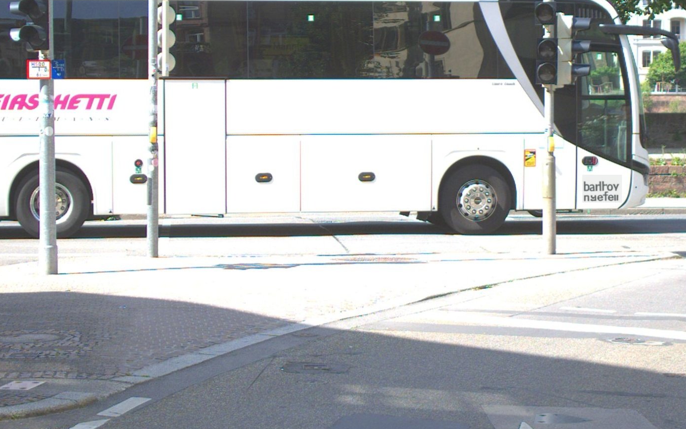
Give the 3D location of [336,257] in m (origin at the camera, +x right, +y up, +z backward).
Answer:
(-0.08, -0.53, -21.10)

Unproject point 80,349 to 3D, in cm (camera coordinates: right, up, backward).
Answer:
(-187, -95, -1210)

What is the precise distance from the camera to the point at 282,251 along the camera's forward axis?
22.0 m

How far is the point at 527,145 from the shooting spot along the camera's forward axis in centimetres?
2455

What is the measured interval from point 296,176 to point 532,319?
9549 millimetres

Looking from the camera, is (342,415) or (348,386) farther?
(348,386)

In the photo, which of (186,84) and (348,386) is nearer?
(348,386)

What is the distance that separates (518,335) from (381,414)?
13.6 ft

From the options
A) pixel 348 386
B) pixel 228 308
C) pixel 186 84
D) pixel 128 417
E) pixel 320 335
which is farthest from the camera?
pixel 186 84

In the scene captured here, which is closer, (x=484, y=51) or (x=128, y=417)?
(x=128, y=417)

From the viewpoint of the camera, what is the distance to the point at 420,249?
22251 mm

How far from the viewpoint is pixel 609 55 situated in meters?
24.7

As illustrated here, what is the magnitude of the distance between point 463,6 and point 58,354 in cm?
1361

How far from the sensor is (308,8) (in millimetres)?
24258

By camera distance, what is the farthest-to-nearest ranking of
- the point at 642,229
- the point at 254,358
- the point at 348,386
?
the point at 642,229 → the point at 254,358 → the point at 348,386

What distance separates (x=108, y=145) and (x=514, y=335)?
36.7ft

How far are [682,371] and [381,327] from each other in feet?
9.51

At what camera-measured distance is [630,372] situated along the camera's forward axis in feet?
39.3

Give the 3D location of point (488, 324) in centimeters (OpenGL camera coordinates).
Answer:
(124, -93, -1445)

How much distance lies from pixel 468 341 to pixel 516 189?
11.4 meters

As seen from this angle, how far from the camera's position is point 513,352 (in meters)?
12.9

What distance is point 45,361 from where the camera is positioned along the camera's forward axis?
11.4m

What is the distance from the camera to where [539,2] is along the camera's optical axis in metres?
24.5
